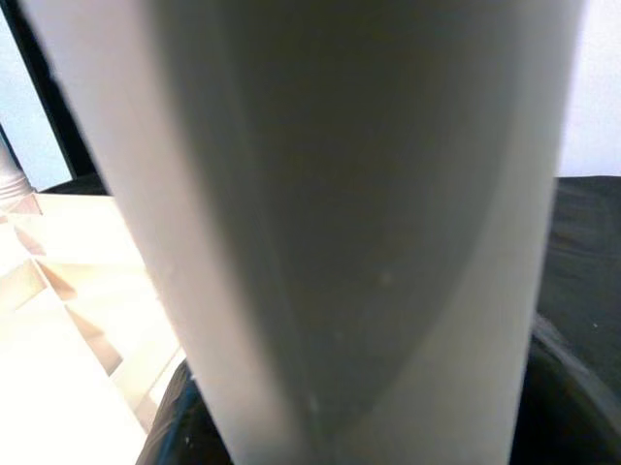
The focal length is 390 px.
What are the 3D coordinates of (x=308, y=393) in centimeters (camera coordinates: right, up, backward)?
(0.0, -2.3, -5.3)

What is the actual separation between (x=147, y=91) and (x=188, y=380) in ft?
0.156

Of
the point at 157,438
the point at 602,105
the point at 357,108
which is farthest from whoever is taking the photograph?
the point at 602,105

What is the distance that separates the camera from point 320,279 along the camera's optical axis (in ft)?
0.151

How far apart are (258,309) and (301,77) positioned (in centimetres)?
2.8

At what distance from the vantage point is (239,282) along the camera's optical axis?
0.158 feet

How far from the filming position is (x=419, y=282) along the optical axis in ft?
0.159

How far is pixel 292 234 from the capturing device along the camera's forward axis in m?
0.044

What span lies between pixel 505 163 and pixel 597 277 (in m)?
0.464

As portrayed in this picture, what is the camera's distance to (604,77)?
413 millimetres

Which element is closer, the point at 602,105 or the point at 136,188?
the point at 136,188

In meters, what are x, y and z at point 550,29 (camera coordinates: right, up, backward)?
(0.031, 0.026, -0.051)

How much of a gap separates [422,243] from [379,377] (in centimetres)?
1.9

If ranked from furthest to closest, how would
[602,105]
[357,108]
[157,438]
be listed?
[602,105] → [157,438] → [357,108]

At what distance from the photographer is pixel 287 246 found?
0.147 ft

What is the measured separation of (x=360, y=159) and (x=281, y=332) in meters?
0.024

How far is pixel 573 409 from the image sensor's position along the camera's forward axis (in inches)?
2.27

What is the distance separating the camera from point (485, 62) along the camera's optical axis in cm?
4.2

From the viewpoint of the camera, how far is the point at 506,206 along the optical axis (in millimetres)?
50

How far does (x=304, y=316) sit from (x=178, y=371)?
1.37 inches

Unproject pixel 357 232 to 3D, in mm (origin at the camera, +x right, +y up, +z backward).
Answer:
(5, -1, -45)

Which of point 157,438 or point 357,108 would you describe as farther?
point 157,438

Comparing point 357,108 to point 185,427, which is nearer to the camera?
point 357,108
